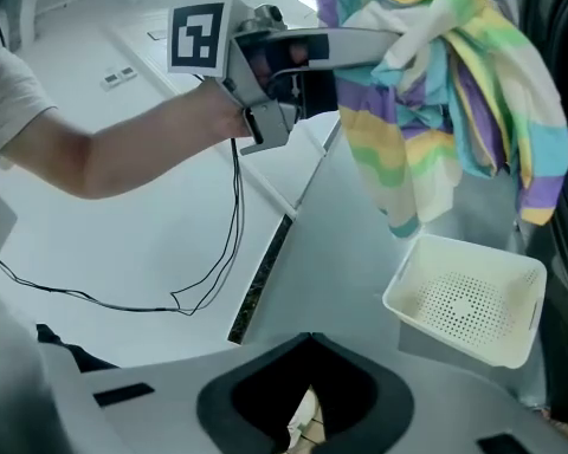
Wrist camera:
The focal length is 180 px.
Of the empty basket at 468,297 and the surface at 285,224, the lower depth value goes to the empty basket at 468,297.
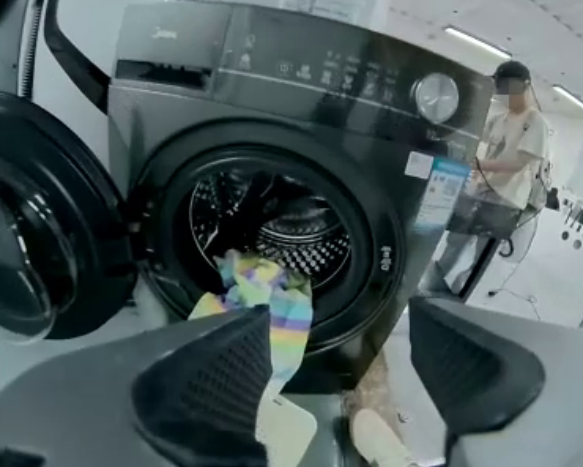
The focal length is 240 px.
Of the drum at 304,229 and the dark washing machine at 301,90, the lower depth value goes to the dark washing machine.
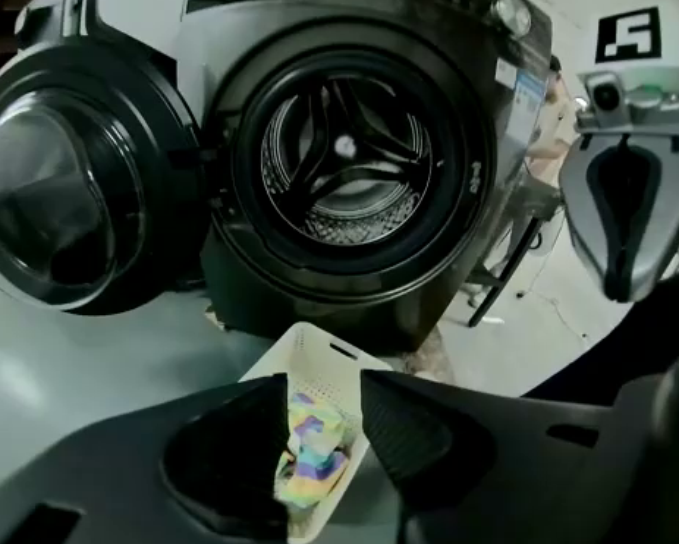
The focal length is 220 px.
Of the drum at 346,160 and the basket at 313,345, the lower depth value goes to the drum.
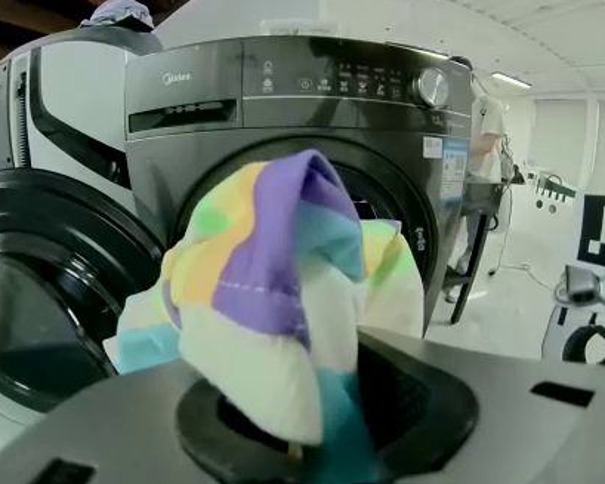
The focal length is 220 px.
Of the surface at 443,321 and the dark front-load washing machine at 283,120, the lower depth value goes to the dark front-load washing machine at 283,120.
